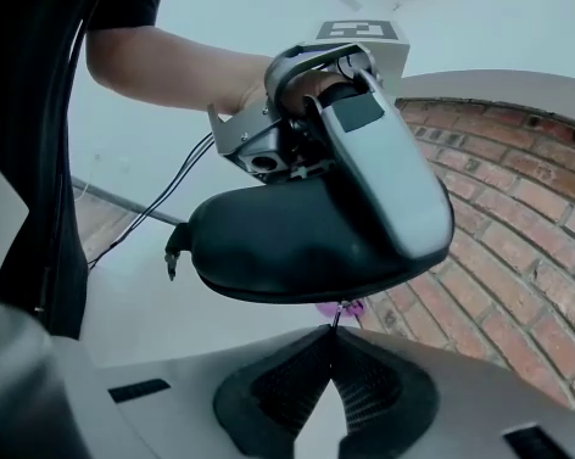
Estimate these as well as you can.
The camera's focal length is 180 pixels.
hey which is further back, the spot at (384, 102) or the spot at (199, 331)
spot at (199, 331)

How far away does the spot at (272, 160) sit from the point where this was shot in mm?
132

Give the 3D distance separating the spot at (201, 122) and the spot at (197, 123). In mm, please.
27

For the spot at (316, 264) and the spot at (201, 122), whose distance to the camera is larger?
spot at (201, 122)

